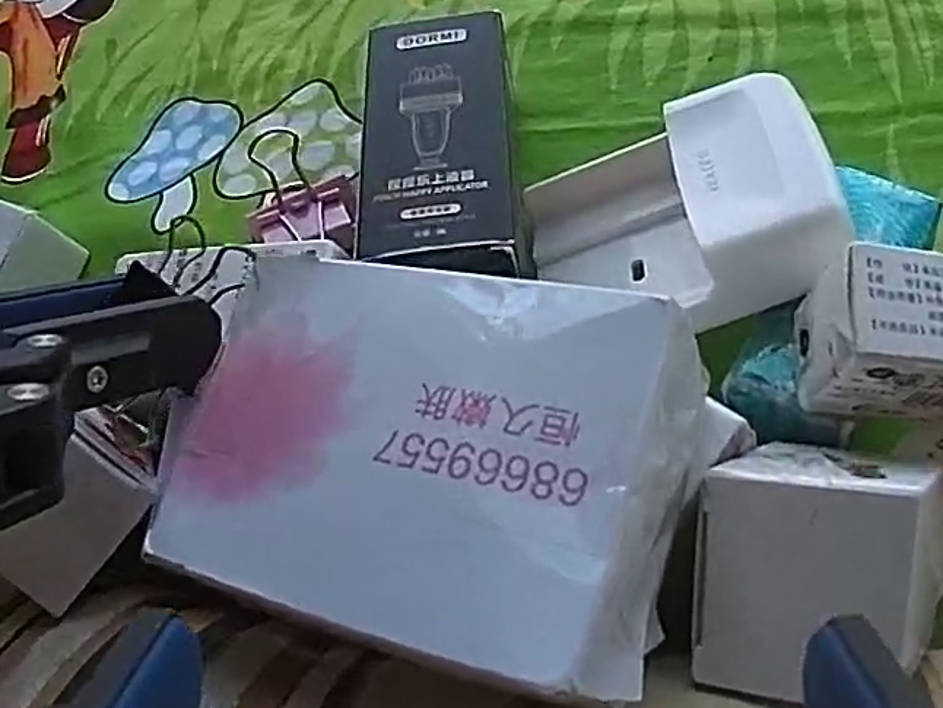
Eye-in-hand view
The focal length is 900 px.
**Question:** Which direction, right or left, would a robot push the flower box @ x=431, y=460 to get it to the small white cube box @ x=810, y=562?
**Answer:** Right.

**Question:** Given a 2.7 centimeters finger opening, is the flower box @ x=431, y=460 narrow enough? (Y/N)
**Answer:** N.

